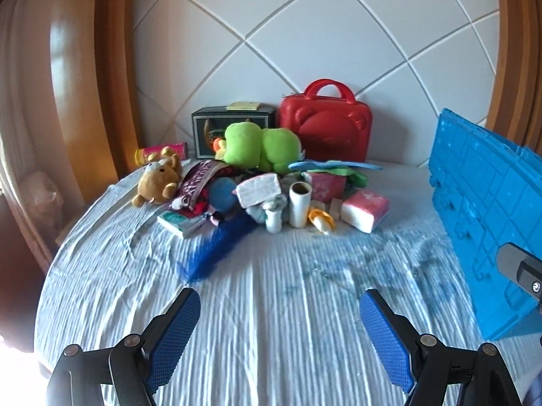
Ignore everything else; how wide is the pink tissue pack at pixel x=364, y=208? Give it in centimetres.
9.9 cm
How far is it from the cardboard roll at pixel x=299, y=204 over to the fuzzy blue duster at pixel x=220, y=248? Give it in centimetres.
18.8 cm
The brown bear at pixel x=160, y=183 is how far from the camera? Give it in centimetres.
55.1 cm
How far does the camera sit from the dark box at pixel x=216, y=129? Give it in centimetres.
73.5 cm
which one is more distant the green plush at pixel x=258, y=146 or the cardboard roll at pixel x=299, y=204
the green plush
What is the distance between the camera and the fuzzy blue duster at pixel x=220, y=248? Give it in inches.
18.8 in
